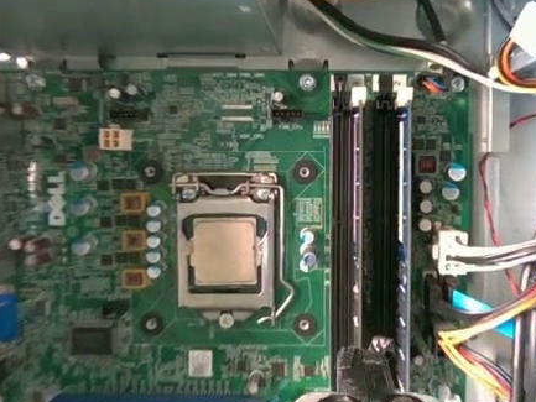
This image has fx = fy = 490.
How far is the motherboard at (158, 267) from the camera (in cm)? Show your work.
Real size ~ 20.2 cm
Edges: (12, 265), (424, 272)
Size in the image = sqrt((424 - 12)**2 + (272 - 265)**2) = 412 px
Distance from the camera = focal length * real size / size in the image = 490 * 20.2 / 412 = 24.0 cm
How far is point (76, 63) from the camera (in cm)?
24.5
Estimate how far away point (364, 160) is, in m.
0.235
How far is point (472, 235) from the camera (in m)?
0.249
